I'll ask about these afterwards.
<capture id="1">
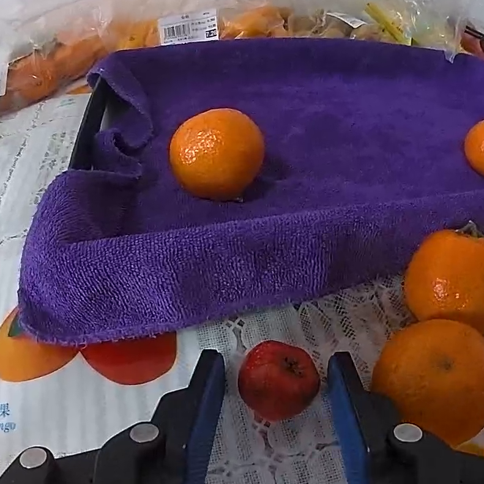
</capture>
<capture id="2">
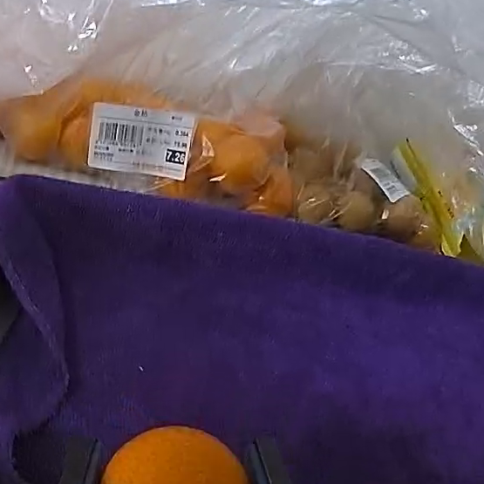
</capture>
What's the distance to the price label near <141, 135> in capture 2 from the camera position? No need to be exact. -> I'd estimate 28 cm.
